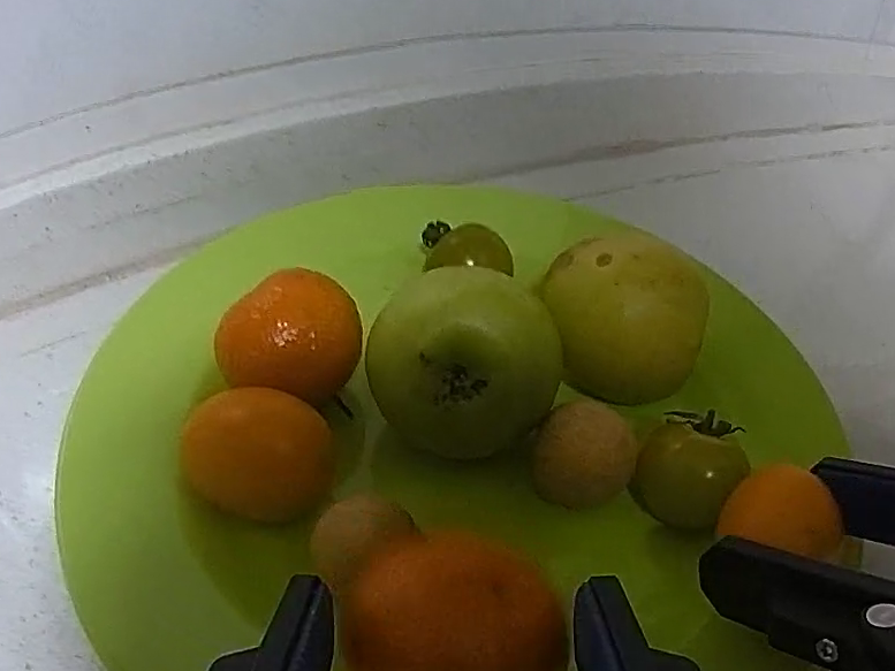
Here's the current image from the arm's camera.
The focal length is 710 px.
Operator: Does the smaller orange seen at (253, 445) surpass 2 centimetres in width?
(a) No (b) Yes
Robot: b
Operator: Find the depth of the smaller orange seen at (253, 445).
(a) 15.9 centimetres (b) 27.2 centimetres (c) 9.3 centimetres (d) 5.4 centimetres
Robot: a
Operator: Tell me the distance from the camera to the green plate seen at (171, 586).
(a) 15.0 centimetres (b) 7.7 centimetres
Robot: a
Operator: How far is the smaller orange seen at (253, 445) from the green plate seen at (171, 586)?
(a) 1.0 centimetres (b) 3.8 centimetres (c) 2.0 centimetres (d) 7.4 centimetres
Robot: b
